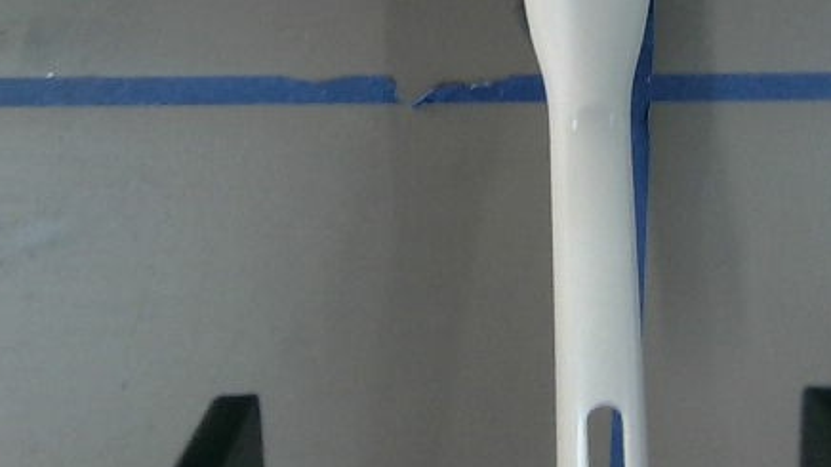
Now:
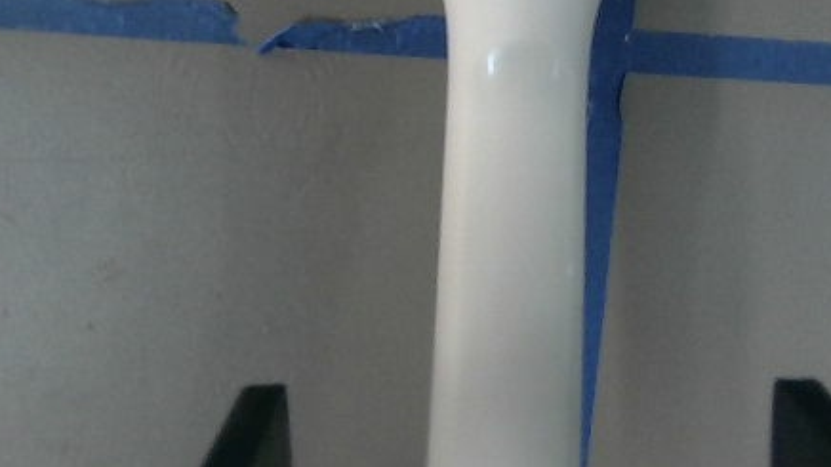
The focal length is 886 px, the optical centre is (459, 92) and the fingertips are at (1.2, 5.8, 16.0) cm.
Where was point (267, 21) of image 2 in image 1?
[417, 87]
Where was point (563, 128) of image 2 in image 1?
[616, 159]
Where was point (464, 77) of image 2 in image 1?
[557, 132]
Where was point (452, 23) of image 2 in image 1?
[549, 96]
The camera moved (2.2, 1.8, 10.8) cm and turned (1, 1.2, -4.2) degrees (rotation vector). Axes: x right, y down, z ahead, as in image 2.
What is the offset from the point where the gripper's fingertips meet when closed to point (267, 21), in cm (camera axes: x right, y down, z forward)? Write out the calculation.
In image 1: (417, 87)
Lens distortion: small
Without the rotation = (417, 87) rotated by (-1, -1.2, 4.2) degrees = (398, 99)
Disparity in x = 398 - 267 = 131 px
Pixels from centre = 398 - 459 = -61 px
Depth = (focal length * move right - pixels from centre * move ahead) / disparity = (886 * 2.2 - (-61) * 10.8) / 131 = (1949.2 - (-658.8)) / 131 = 2608 / 131 = 19.9 cm
Right of the camera = (x - centre x) * depth / focal length = (267 - 459) * 19.9 / 886 = -4.3 cm
Down from the camera = (y - centre y) * depth / focal length = (21 - 92) * 19.9 / 886 = -1.6 cm
From the fingertips = (right, down, depth) - fingertips = (-4.3, -1.6, 19.9) - (1.2, 5.8, 16.0) = (-5.5, -7.4, 3.9) cm
Between the fingers? no
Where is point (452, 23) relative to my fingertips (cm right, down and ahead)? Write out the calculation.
In image 1: (549, 96)
Lens distortion: small
Without the rotation = (549, 96) rotated by (-1, -1.2, 4.2) degrees = (529, 117)
Disparity in y = 117 - 23 = 94 px
Pixels from centre = 117 - 92 = 25 px
Depth = (focal length * move down - pixels from centre * move ahead) / disparity = (886 * 1.8 - 25 * 10.8) / 94 = (1594.8 - 270) / 94 = 1324.8 / 94 = 14.1 cm
Right of the camera = (x - centre x) * depth / focal length = (452 - 459) * 14.1 / 886 = -0.1 cm
Down from the camera = (y - centre y) * depth / focal length = (23 - 92) * 14.1 / 886 = -1.1 cm
From the fingertips = (right, down, depth) - fingertips = (-0.1, -1.1, 14.1) - (1.2, 5.8, 16.0) = (-1.3, -6.9, -1.9) cm
Between the fingers? no
